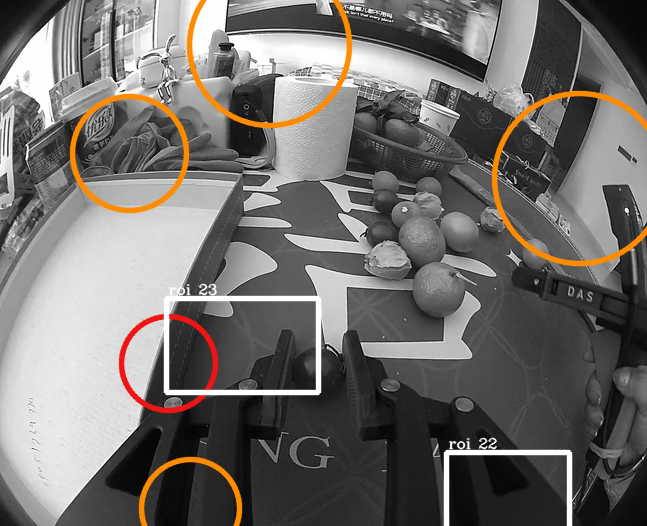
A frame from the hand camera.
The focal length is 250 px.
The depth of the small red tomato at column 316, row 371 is 10.3 cm.
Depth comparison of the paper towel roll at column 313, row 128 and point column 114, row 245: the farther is the paper towel roll at column 313, row 128.
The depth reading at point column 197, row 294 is 11.7 cm.
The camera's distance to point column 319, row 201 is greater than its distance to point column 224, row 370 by 9.7 cm.
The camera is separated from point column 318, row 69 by 114.0 cm.
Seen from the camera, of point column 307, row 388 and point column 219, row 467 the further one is point column 307, row 388.
